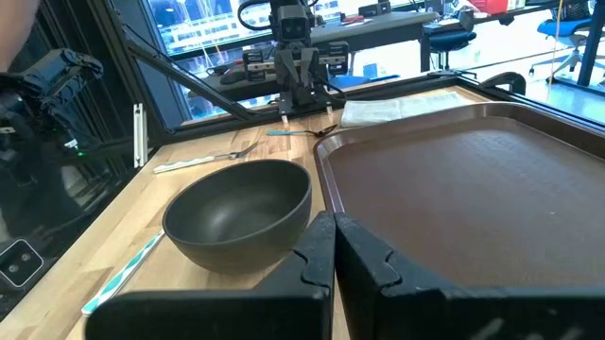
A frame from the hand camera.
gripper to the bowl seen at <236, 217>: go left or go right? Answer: left
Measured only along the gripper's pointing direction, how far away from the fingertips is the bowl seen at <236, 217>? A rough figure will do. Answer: 22 cm
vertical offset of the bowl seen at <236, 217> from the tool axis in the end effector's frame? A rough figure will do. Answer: 12 cm down
